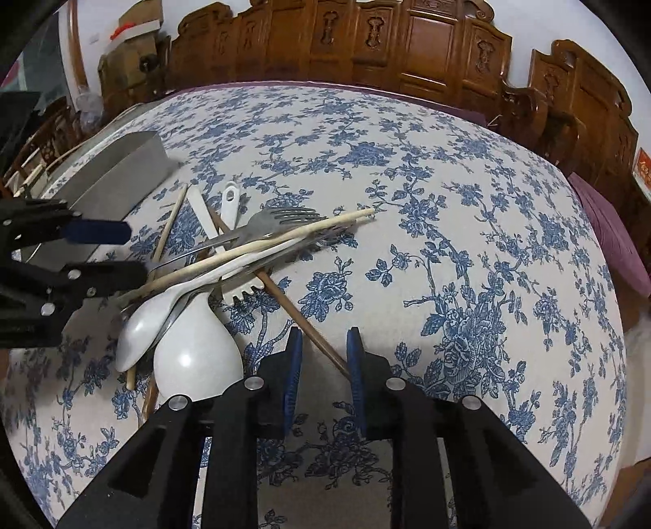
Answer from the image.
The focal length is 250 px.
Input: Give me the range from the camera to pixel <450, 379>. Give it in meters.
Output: 0.116 m from the camera.
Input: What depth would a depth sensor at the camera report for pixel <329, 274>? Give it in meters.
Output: Looks like 0.155 m.
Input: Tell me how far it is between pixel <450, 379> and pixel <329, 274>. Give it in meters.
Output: Roughly 0.096 m in a straight line.
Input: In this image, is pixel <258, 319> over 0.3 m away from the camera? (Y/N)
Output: N
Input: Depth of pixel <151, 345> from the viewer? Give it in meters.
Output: Maybe 0.105 m.
